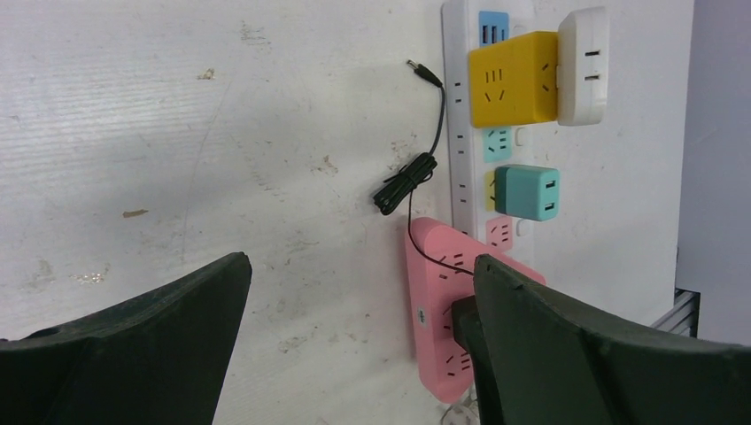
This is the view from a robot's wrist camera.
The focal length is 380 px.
Q: Is the direct distance between the white adapter at (583, 66) and the gripper's fingertips at most 100 mm? Write 1 for yes and 0 for no.
A: 0
Q: Which horizontal direction in the frame should the gripper slide to get away from the teal USB charger at (529, 192)?
A: left
Q: If the robot picked up the teal USB charger at (529, 192) and carried it over to the white adapter at (583, 66), would it move up or down in the image?
A: up
Q: If only the gripper can move, must it move right to line up with the yellow adapter at (514, 80)? Write 1 for yes and 0 for no.
A: 1
Q: The teal USB charger at (529, 192) doesn't move. Which direction in the frame, up or down, does the yellow adapter at (514, 80) have to travel to reach it?
A: down
